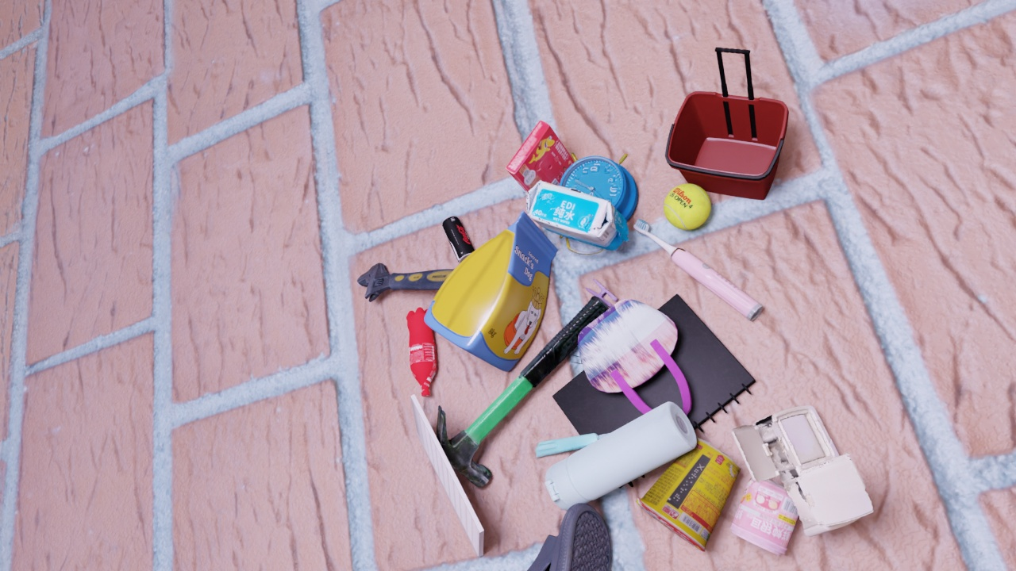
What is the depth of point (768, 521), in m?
0.85
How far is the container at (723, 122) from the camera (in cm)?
96.9
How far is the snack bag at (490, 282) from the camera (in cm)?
105.7
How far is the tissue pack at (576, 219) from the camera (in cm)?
101.9
